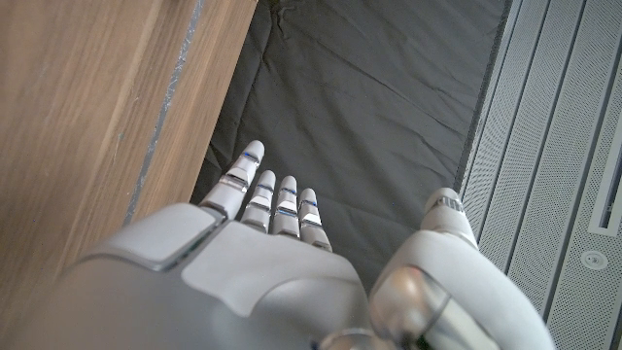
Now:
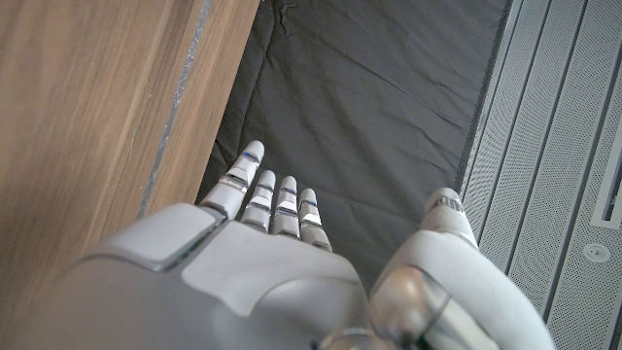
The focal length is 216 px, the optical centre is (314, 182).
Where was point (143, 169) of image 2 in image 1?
[129, 175]
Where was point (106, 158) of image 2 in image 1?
[86, 164]
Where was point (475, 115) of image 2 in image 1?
[473, 120]
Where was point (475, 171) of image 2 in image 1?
[473, 174]
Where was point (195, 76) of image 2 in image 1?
[187, 78]
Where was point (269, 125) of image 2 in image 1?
[265, 128]
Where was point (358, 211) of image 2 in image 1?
[355, 216]
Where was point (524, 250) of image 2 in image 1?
[521, 256]
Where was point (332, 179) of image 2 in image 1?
[329, 184]
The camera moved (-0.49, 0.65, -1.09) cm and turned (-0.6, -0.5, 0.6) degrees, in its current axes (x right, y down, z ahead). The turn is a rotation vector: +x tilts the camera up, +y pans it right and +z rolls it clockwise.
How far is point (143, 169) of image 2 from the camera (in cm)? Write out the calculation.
In image 1: (129, 175)
Lens distortion: small
With the camera's turn undone = (129, 175) rotated by (0.6, 0.5, -0.6) degrees = (132, 175)
Shift in x = 132 - 143 = -11 px
Pixels from centre = 132 - 314 = -182 px
Depth = (focal length * move right - pixels from centre * move ahead) / shift = (216 * (-0.49) - (-182) * (-1.09)) / (-11) = (-105.84 - 198.38) / (-11) = -304.22 / (-11) = 27.7 cm
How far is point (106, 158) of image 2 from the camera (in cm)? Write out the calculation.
In image 1: (86, 164)
Lens distortion: small
With the camera's turn undone = (86, 164) rotated by (0.6, 0.5, -0.6) degrees = (90, 164)
Shift in x = 90 - 106 = -16 px
Pixels from centre = 90 - 314 = -224 px
Depth = (focal length * move right - pixels from centre * move ahead) / shift = (216 * (-0.49) - (-224) * (-1.09)) / (-16) = (-105.84 - 244.16) / (-16) = -350 / (-16) = 21.9 cm
